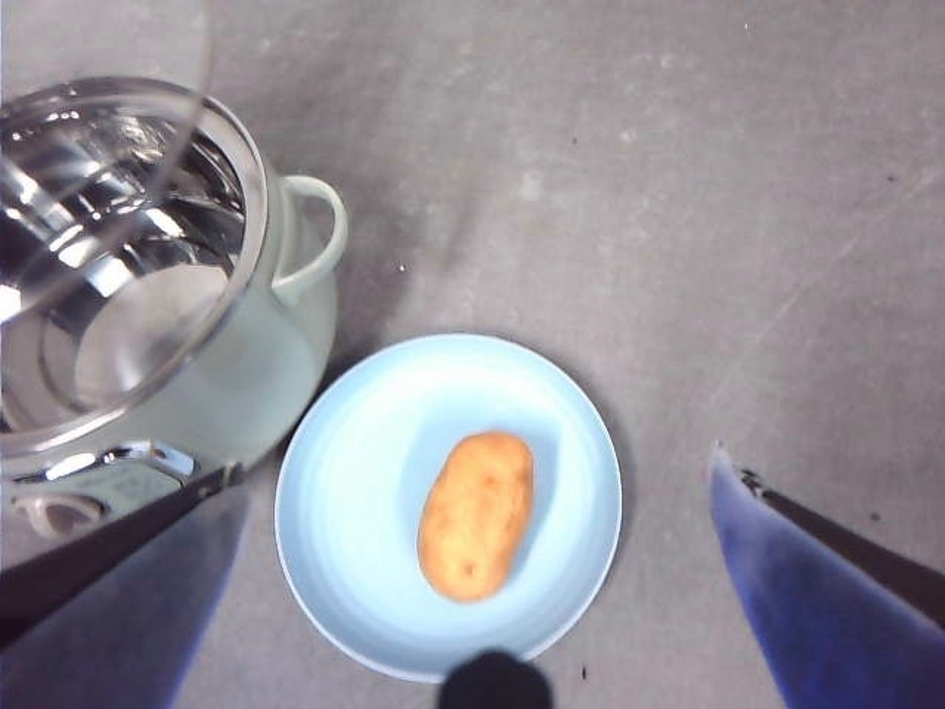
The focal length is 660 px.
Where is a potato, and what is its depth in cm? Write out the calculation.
Location: (477, 510)
Edges: (445, 594), (507, 434)
Apparent size = sqrt((507 - 445)^2 + (594 - 434)^2) = 172 px
Real size: about 9.0 cm
Depth = focal length * real size / apparent size = 660 * 9.0 / 172 = 34.5 cm
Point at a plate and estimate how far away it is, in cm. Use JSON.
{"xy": [372, 443], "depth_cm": 42.2}
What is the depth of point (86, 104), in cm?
39.0
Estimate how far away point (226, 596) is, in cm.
39.7
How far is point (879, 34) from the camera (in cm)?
52.8
